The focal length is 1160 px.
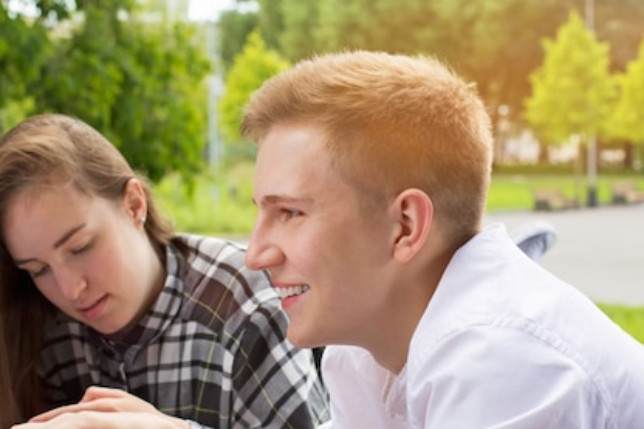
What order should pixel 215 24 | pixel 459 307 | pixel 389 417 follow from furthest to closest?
pixel 215 24, pixel 389 417, pixel 459 307

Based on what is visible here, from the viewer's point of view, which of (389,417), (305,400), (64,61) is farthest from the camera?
(64,61)

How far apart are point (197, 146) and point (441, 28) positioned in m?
4.17

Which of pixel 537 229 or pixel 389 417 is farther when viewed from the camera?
pixel 537 229

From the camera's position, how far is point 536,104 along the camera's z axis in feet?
23.1

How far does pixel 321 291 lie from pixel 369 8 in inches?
285

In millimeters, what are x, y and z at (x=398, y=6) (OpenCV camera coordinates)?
(525, -1423, 8007)

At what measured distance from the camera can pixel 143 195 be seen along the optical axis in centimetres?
157

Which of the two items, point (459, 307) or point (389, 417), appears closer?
point (459, 307)

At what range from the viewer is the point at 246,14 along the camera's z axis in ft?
29.4

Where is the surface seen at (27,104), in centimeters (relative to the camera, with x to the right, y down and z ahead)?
(-112, -42, 438)

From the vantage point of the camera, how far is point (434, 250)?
0.94m

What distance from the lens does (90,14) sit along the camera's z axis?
360 centimetres

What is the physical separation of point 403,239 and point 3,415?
715 mm

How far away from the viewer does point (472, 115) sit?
3.21 ft

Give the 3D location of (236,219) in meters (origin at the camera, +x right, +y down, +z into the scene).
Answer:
(-0.63, 0.03, 8.45)

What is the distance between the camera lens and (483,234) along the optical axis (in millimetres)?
946

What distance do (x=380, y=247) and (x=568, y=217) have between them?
6.55m

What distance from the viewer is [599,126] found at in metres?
6.84

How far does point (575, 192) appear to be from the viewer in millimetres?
7179

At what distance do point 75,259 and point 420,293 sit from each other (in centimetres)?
61

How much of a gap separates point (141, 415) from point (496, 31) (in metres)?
6.57

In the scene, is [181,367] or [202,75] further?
[202,75]
